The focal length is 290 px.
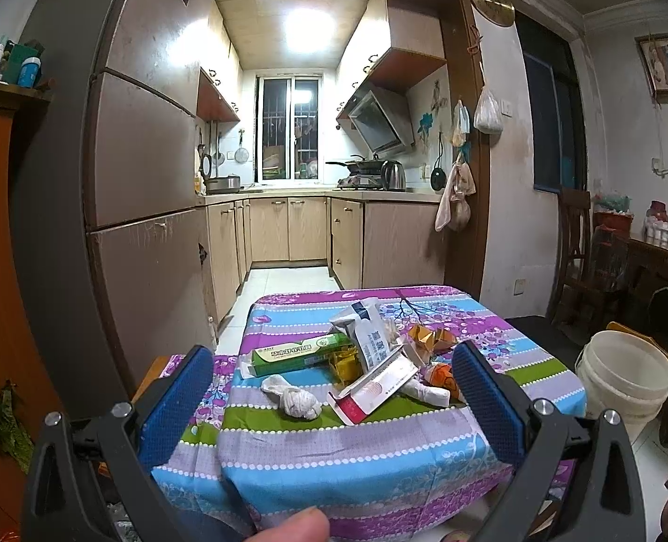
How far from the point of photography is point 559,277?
139.8 cm

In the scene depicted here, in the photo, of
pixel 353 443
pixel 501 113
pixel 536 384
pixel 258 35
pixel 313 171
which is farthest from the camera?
pixel 313 171

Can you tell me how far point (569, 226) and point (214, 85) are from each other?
2.652 meters

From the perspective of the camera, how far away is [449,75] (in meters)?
1.268

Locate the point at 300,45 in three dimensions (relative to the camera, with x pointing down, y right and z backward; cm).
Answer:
(-227.3, -33.4, -223.3)

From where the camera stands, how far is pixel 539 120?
4.073 ft

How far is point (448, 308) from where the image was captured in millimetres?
672

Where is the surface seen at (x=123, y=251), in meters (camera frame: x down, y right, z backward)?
(-0.042, -0.466, -0.511)

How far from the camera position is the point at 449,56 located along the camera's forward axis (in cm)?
121.4

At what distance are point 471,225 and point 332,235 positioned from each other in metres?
1.437

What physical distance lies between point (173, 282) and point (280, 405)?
608 mm

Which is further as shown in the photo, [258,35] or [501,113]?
[258,35]

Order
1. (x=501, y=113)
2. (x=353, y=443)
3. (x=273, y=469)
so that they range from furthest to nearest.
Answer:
1. (x=501, y=113)
2. (x=353, y=443)
3. (x=273, y=469)

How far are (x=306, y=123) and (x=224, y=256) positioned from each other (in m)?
2.253

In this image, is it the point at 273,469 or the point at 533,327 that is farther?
the point at 533,327

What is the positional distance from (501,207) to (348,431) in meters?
1.361

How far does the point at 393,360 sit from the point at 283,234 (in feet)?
8.830

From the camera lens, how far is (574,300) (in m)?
1.464

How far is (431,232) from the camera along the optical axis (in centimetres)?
154.0

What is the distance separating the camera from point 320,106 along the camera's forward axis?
10.006 ft

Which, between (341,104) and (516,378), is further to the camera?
(341,104)

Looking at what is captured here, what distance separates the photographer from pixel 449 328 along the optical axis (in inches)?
22.68

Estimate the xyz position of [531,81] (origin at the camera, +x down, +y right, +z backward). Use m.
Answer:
(-1.178, 1.230, -1.174)
